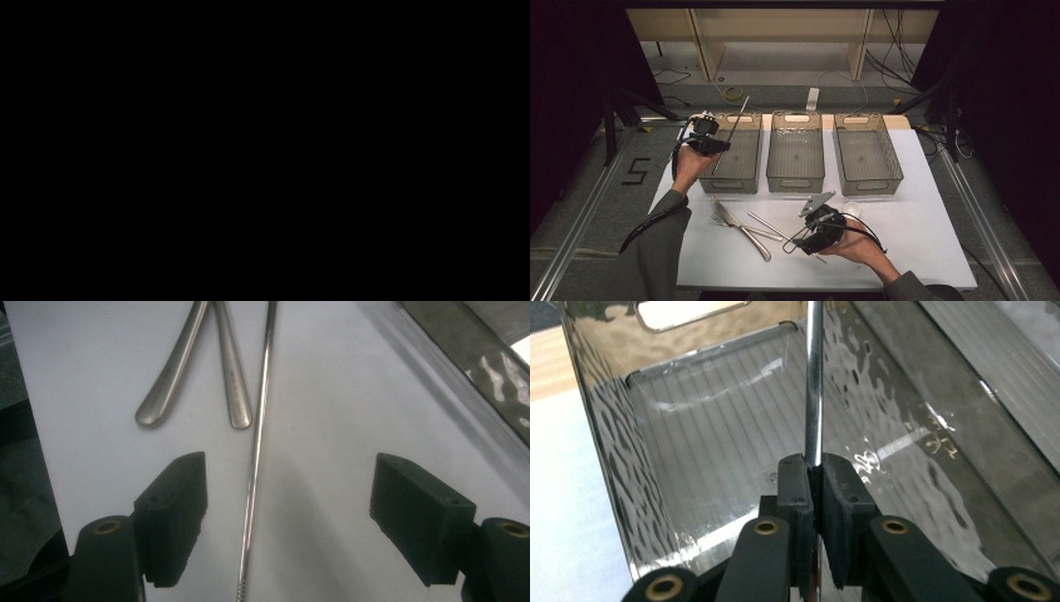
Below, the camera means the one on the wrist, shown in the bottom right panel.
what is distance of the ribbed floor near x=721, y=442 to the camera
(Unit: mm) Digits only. 218
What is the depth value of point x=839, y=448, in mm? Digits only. 221
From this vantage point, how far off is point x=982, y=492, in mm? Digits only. 142
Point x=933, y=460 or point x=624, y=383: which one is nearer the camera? point x=933, y=460
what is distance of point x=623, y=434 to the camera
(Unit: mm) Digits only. 171
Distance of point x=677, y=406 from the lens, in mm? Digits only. 228
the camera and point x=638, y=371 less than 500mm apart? Yes.
